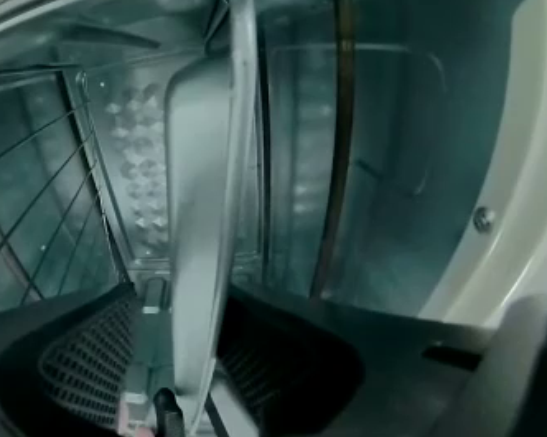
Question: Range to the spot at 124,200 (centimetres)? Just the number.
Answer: 28.6

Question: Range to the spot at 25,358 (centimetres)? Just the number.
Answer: 3.7

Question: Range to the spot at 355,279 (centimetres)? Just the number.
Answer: 14.1

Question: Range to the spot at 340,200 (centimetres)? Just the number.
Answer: 13.2

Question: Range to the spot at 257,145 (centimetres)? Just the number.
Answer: 27.7

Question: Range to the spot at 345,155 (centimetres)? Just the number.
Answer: 11.6

